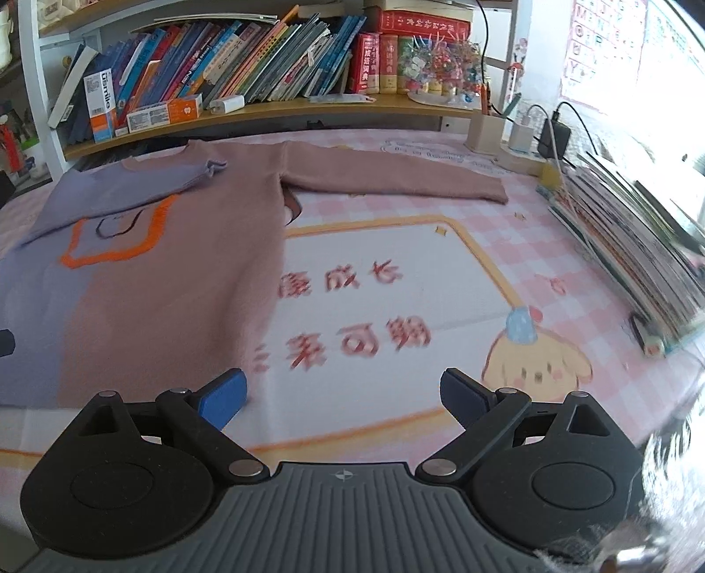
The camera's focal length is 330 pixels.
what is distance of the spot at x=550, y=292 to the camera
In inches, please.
10.2
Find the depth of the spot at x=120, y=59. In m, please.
0.404
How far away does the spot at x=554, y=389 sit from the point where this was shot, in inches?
7.5
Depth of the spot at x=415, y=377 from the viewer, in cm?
20.0
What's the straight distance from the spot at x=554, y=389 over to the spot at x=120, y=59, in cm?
81.4
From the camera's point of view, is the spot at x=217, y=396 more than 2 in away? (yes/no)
yes
